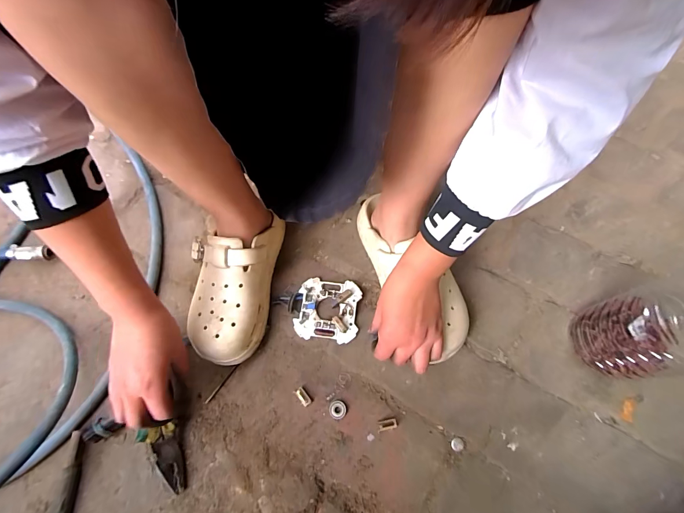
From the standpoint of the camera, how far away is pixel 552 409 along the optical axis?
43.3cm

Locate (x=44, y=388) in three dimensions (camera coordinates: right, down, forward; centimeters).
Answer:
(-40.4, 17.9, 45.5)

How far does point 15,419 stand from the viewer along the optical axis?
1.444 feet

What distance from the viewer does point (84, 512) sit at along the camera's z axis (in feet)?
1.330

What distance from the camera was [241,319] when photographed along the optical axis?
1.414 ft

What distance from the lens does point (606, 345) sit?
39.7cm

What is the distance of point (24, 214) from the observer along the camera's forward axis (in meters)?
0.288

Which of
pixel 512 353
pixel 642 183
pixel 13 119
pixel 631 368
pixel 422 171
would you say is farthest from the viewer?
pixel 642 183

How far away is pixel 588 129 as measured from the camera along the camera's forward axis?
0.248 metres

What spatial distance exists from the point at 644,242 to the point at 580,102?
16.69 inches

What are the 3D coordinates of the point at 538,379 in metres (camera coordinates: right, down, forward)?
(0.262, 0.164, 0.450)

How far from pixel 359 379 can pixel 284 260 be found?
0.689 feet

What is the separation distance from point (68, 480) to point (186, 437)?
0.451 feet

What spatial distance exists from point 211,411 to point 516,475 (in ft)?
1.280

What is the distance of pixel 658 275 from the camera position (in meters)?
0.489

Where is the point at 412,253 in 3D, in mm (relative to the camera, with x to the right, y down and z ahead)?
(79, -3, 377)

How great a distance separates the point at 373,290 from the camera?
505 millimetres

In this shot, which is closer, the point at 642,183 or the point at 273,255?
the point at 273,255

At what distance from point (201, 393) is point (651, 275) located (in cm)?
65.9

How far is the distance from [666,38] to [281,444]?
520mm

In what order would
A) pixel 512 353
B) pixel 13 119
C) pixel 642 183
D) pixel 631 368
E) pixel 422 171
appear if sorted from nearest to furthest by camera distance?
pixel 13 119
pixel 422 171
pixel 631 368
pixel 512 353
pixel 642 183

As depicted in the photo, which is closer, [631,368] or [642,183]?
[631,368]
